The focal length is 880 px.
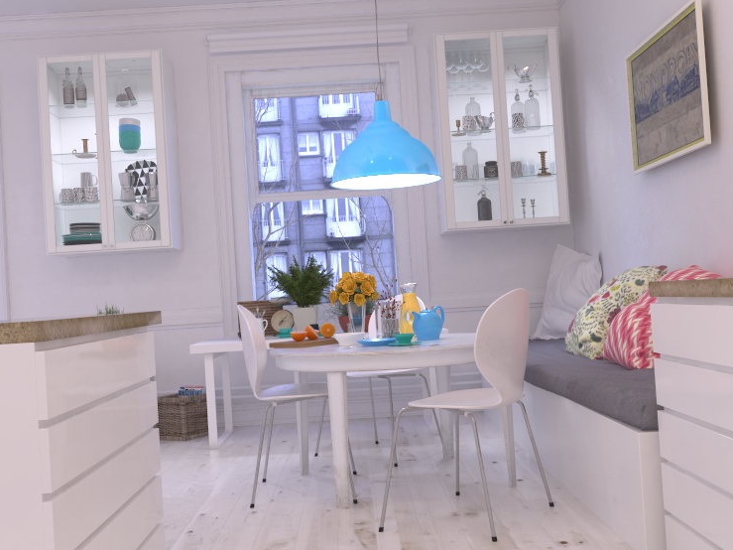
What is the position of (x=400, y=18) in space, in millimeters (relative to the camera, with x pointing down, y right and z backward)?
(-1811, 238, -6206)

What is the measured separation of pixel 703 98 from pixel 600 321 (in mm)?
1117

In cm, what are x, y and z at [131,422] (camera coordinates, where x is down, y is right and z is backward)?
(43, -68, -256)

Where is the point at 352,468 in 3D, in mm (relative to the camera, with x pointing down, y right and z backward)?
(921, -67, -4201)

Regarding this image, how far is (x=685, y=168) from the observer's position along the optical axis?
4098 millimetres

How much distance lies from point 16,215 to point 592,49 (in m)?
4.03

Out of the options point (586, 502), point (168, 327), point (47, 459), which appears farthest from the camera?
point (168, 327)

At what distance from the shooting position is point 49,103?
226 inches

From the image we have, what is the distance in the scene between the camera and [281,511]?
11.7ft

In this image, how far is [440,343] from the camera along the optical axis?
367 cm

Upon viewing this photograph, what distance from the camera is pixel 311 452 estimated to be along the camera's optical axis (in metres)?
4.87

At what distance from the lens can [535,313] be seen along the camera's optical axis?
6.18 m

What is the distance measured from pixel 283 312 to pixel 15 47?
2.70 m

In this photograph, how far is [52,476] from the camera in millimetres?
1877

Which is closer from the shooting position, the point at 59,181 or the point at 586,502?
the point at 586,502

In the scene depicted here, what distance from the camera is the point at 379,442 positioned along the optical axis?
5065mm

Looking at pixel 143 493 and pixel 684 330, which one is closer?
pixel 684 330

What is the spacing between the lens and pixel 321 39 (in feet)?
20.0

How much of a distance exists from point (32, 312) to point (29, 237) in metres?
0.52

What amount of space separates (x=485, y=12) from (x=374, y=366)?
360cm

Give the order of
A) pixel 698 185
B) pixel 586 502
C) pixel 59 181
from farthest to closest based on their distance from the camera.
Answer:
pixel 59 181 > pixel 698 185 > pixel 586 502

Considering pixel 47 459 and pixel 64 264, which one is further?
pixel 64 264

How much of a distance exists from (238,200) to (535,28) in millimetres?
2331
